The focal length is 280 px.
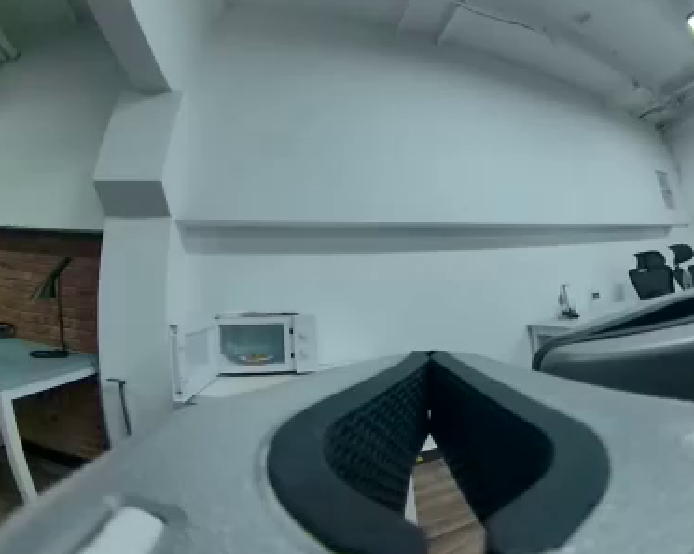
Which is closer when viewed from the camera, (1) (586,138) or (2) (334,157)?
(2) (334,157)

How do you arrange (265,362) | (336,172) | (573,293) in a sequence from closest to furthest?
(265,362) → (336,172) → (573,293)

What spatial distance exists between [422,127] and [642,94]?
10.751ft

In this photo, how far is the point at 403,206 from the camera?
1604 millimetres

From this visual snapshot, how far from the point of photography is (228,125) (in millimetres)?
1515

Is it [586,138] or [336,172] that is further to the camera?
[586,138]

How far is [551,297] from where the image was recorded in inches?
72.74

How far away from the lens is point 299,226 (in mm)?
1673

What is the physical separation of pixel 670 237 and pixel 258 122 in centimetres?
491.5

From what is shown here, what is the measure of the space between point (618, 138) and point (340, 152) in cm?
330.8

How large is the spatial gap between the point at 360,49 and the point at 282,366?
81.56 inches

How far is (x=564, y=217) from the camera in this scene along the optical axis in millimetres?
1761

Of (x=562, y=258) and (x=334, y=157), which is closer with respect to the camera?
(x=334, y=157)

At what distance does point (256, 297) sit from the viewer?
63.98 inches

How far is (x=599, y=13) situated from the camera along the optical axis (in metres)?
1.147

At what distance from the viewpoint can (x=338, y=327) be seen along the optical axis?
5.461ft

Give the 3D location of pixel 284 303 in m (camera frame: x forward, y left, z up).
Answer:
(1.641, 0.345, -0.147)

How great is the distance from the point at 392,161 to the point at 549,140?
1.553 m

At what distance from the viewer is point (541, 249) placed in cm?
187.2

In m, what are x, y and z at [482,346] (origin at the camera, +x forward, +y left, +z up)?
(1.755, -0.874, -0.499)

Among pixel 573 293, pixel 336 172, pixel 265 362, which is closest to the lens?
pixel 265 362

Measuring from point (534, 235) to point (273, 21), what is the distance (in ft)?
8.589

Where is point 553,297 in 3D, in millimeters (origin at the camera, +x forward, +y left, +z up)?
(1851, -1593, -234)
